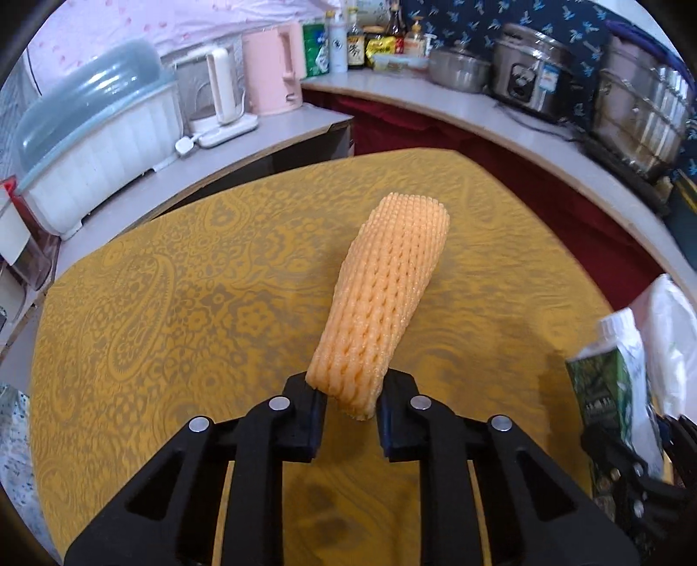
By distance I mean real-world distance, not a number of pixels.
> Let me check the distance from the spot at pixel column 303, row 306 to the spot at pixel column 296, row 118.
~0.521 meters
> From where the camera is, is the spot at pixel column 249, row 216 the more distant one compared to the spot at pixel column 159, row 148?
no
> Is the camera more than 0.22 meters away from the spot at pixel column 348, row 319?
no
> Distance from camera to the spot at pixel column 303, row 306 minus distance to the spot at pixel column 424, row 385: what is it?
~0.037 meters
